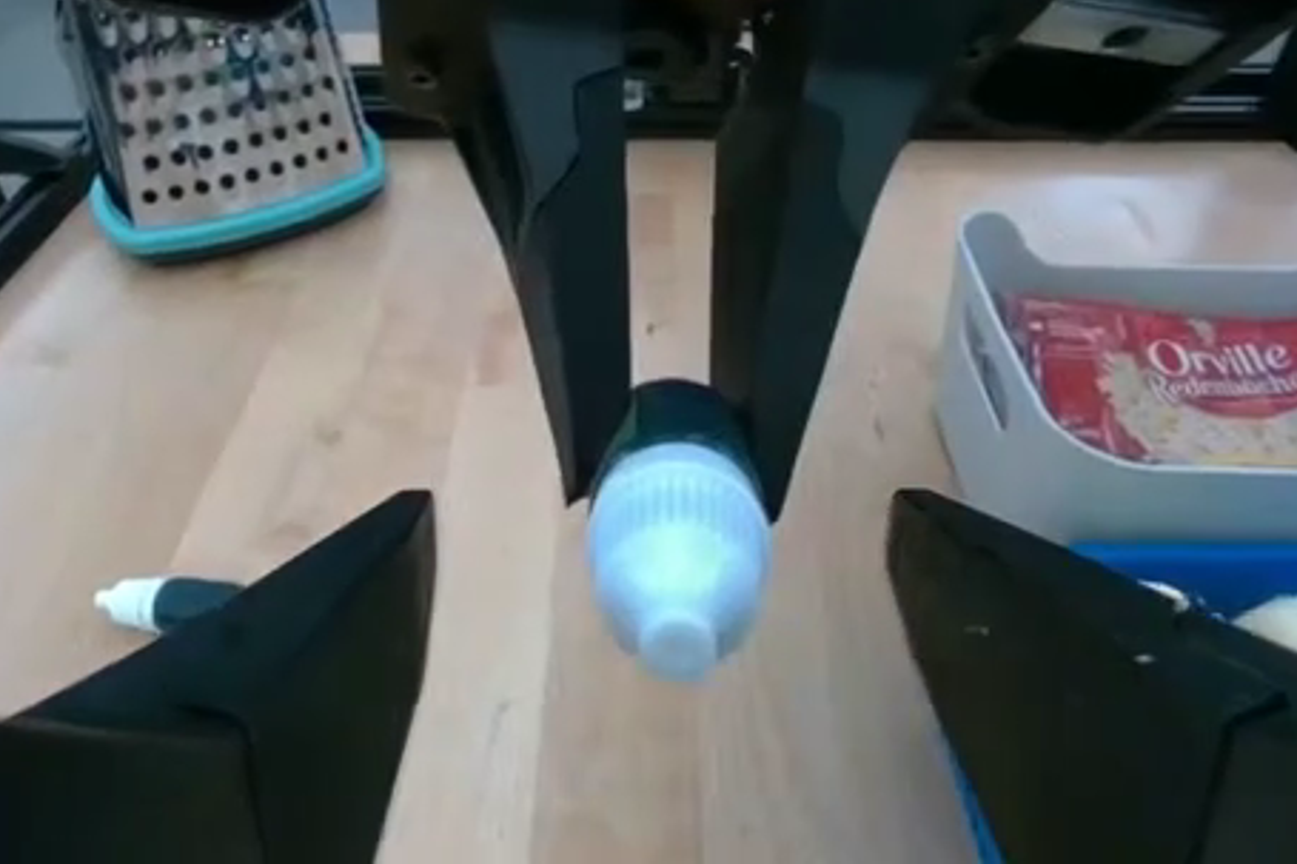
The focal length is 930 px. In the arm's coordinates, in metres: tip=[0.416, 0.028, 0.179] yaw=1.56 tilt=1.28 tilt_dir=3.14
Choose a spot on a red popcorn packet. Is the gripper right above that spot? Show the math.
Red popcorn packet: at (1238, 386)
Where the gripper would land: (660, 521)
Offset right in the image ≈ 0.227 m
Offset up in the image ≈ 0.185 m
Image right, in the arm's axes = (cos(yaw), sin(yaw)) = (cos(1.56), sin(1.56)) = (0.011, 1.000)
Image up, in the arm's axes = (-sin(yaw), cos(yaw)) = (-1.000, 0.011)
Move = offset right * image right + offset up * image up = 0.227 * (0.011, 1.000) + 0.185 * (-1.000, 0.011) = (-0.183, 0.229) m
Target = tip + move = (0.416, 0.028) + (-0.183, 0.229) = (0.233, 0.257) m
Distance to move = sqrt((-0.183)^2 + 0.229^2) = 0.293 m
Lined up (within 0.02 m)? 0.293 >= 0.02, so no
